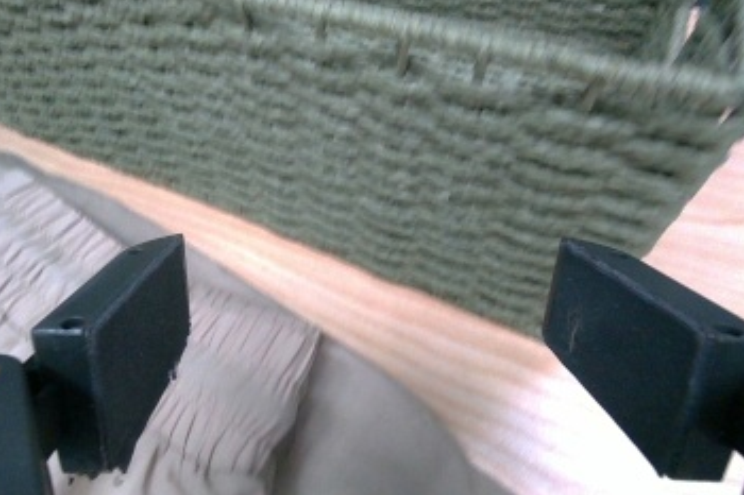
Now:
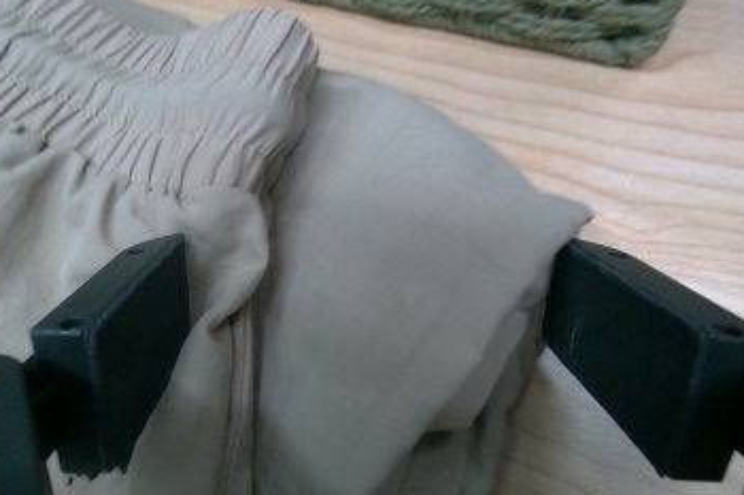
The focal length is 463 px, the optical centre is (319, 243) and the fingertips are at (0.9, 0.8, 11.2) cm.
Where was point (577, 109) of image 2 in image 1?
[518, 383]
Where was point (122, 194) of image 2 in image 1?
[162, 456]
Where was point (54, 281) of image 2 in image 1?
out of view
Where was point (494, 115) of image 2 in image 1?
[454, 382]
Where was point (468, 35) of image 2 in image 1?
[441, 299]
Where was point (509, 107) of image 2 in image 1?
[466, 374]
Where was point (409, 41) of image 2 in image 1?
[394, 299]
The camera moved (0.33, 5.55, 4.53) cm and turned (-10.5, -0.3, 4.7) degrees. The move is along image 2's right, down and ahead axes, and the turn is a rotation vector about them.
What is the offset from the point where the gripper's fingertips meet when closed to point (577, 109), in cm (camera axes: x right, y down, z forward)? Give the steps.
Match in image 1: (518, 383)
Lens distortion: small
Corrected for the turn = (518, 383) rotated by (10.5, 0.3, -4.7) degrees = (521, 279)
Disparity in y = 279 − 109 = 170 px
Pixels from centre = 279 − 243 = 36 px
Depth = (focal length × move down − pixels from centre × move ahead) ÷ disparity = (463 × 5.55 − 36 × 4.53) ÷ 170 = (2569.65 − 163.08) ÷ 170 = 2406.57 ÷ 170 = 14.2 cm
Right of the camera = (x − centre x) × depth ÷ focal length = (577 − 319) × 14.2 ÷ 463 = 7.9 cm
Down from the camera = (y − centre y) × depth ÷ focal length = (109 − 243) × 14.2 ÷ 463 = -4.1 cm
From the fingertips = (right, down, depth) − fingertips = (7.9, -4.1, 14.2) − (0.9, 0.8, 11.2) = (7.0, -4.9, 3.0) cm
Would the fingertips close on that exact spot? no
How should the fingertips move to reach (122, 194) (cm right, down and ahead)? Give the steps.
Match in image 1: (162, 456)
Lens distortion: small
Corrected for the turn = (162, 456) rotated by (10.5, 0.3, -4.7) degrees = (188, 371)
Disparity in y = 371 − 194 = 177 px
Pixels from centre = 371 − 243 = 128 px
Depth = (focal length × move down − pixels from centre × move ahead) ÷ disparity = (463 × 5.55 − 128 × 4.53) ÷ 177 = (2569.65 − 579.84) ÷ 177 = 1989.81 ÷ 177 = 11.2 cm
Right of the camera = (x − centre x) × depth ÷ focal length = (122 − 319) × 11.2 ÷ 463 = -4.8 cm
Down from the camera = (y − centre y) × depth ÷ focal length = (194 − 243) × 11.2 ÷ 463 = -1.2 cm
From the fingertips = (right, down, depth) − fingertips = (-4.8, -1.2, 11.2) − (0.9, 0.8, 11.2) = (-5.7, -2.0, 0.0) cm
Would the fingertips close on that exact spot? no
